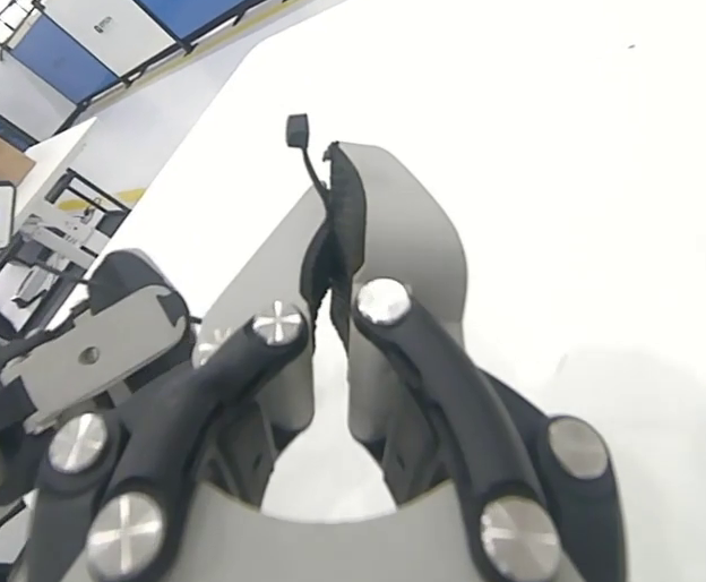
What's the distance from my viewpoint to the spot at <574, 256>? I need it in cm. Maybe 22.4 centimetres.
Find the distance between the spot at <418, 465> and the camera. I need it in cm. Maybe 9.0 centimetres.
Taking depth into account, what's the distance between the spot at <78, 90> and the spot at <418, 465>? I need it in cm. It's about 509.9 centimetres.
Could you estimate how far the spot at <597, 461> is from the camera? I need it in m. 0.075 metres from the camera.
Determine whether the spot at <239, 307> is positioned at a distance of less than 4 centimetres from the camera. no
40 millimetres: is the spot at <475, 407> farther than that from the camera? yes
